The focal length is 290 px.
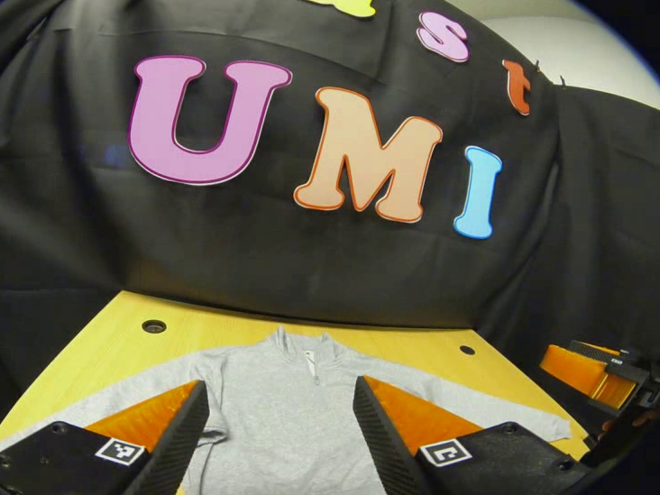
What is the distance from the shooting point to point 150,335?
47.2cm

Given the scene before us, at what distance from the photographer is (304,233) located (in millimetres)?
617

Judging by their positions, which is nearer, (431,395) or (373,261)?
(431,395)

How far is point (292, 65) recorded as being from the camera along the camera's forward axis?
477 mm

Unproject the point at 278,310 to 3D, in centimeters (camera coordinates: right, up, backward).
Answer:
(-12.2, -17.3, -67.0)

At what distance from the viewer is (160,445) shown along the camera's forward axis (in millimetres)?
64

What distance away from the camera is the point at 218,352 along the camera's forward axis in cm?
49.0

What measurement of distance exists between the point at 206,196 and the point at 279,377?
0.427 metres

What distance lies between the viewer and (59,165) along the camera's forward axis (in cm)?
38.6

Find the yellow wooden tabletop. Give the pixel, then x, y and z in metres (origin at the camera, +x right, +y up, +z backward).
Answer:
[132,343], at (-0.375, -0.210, -0.430)

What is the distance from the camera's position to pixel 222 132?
49.2cm

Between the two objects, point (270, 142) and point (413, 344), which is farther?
point (413, 344)

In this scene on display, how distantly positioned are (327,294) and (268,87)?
1.763 feet

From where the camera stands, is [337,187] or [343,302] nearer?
[337,187]

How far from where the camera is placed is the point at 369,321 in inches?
28.88

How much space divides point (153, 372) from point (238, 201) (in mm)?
406

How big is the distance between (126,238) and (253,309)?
1.175 ft

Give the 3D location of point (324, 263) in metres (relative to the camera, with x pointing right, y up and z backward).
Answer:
(-0.013, -0.042, -0.652)
